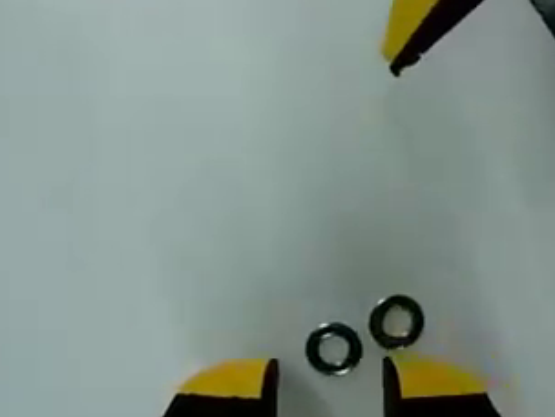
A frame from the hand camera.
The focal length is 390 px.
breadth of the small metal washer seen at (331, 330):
2.0 centimetres
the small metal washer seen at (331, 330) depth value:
13.0 centimetres
